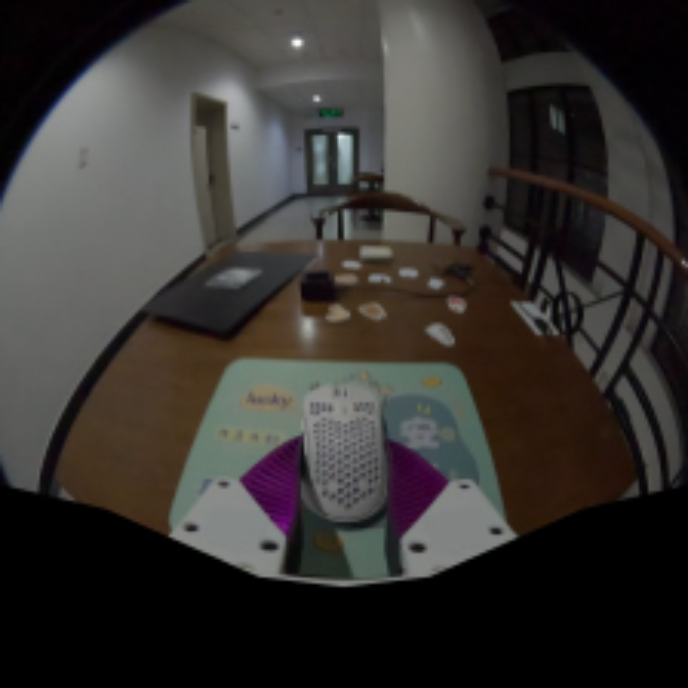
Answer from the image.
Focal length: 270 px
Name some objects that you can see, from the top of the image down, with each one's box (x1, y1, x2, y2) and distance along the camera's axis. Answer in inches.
- wooden chair: [310, 190, 464, 246], 46.9 in
- small white box: [359, 246, 393, 261], 21.2 in
- black laptop: [144, 252, 316, 338], 16.3 in
- sticker: [206, 267, 261, 289], 18.1 in
- small black box: [301, 270, 338, 301], 15.5 in
- sticker: [448, 295, 467, 313], 15.8 in
- sticker: [359, 301, 387, 319], 15.1 in
- sticker: [326, 304, 350, 322], 15.1 in
- sticker: [424, 322, 455, 347], 13.5 in
- green mouse pad: [169, 359, 504, 580], 9.7 in
- sticker: [240, 384, 295, 412], 10.0 in
- sticker: [218, 427, 286, 448], 8.6 in

